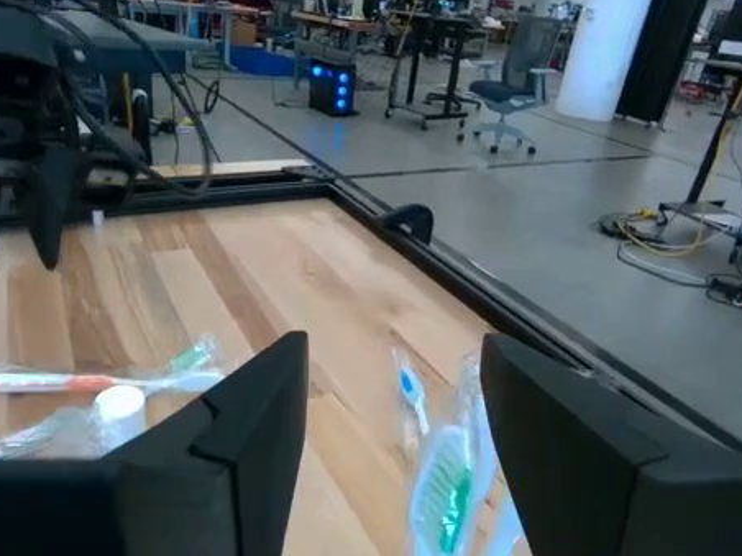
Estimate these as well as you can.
<question>For alignment with the wrapped green brush at 445,494, would you move the gripper left or right?</question>
<answer>Right</answer>
<question>Measured only along the gripper's pointing direction, how far away from the fingertips is the wrapped green brush at 445,494?</question>
<answer>8 millimetres</answer>
